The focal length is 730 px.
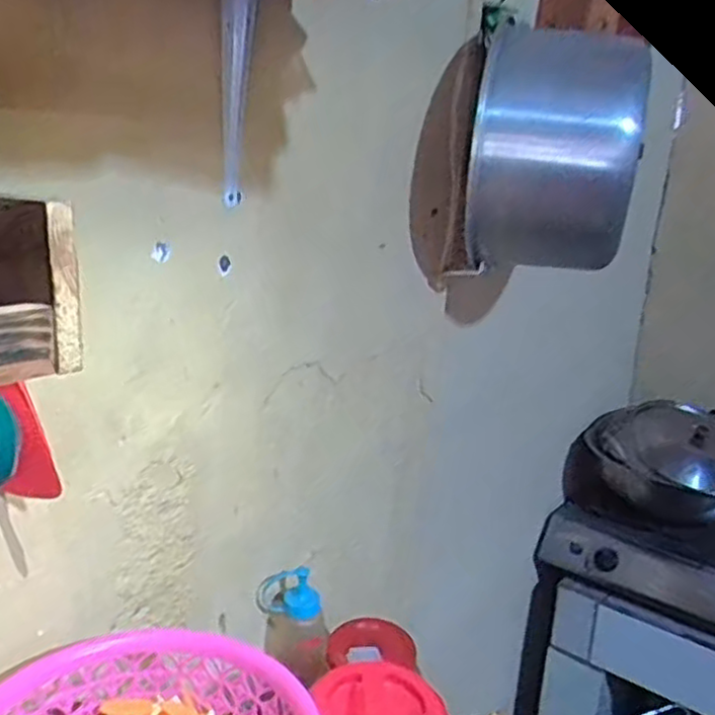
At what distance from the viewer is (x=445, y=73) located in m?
0.939

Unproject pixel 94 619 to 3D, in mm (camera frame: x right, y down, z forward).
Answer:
(-247, 246, 685)

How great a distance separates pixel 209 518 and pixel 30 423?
0.295 meters

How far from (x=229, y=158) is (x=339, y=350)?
12.06 inches

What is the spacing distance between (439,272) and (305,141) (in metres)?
0.319

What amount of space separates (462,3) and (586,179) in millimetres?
281

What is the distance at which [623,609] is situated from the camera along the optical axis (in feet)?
5.089

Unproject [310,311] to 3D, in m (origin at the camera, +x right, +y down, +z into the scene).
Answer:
(-0.055, -0.054, 0.852)

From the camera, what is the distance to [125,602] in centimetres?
70.9

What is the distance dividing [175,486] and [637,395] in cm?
140.5

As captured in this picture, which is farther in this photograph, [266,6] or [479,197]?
[479,197]

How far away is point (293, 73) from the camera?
2.383 ft

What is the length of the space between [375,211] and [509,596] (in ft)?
3.639

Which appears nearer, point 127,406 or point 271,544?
point 127,406

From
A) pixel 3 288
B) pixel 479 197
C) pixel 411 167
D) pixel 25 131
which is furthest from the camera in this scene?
pixel 479 197

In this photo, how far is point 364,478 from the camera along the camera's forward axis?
1.003 meters

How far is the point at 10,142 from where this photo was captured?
53.4 centimetres

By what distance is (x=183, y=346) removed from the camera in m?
0.690

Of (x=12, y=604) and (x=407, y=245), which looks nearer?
(x=12, y=604)

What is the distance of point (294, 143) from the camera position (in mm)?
764

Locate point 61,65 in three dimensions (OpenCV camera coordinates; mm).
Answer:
(-224, -221, 552)

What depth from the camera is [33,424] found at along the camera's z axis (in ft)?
1.729

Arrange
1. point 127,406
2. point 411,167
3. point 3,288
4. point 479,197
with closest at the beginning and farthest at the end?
point 3,288, point 127,406, point 411,167, point 479,197
